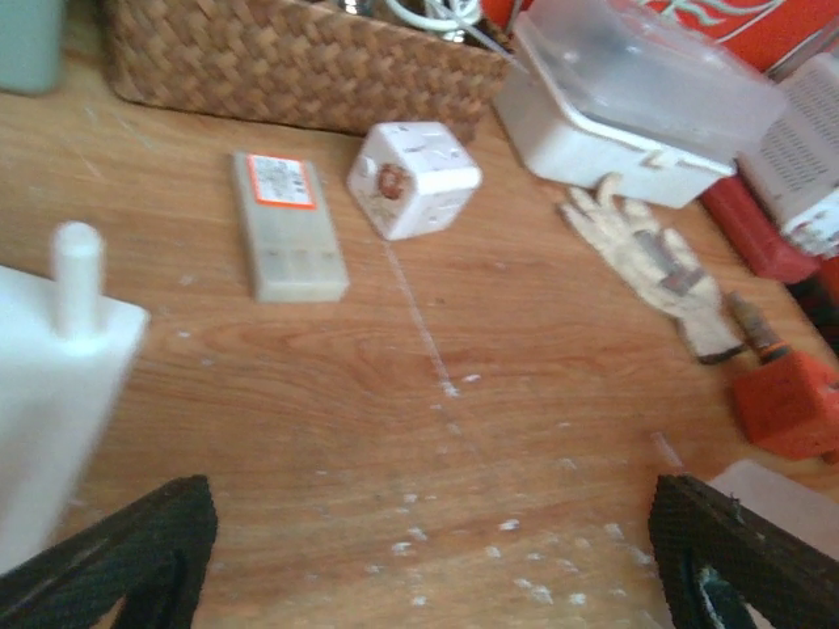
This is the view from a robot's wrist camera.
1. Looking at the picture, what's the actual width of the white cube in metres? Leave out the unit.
0.075
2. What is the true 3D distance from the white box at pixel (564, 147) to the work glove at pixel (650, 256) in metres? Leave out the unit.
0.139
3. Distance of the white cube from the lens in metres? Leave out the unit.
0.299
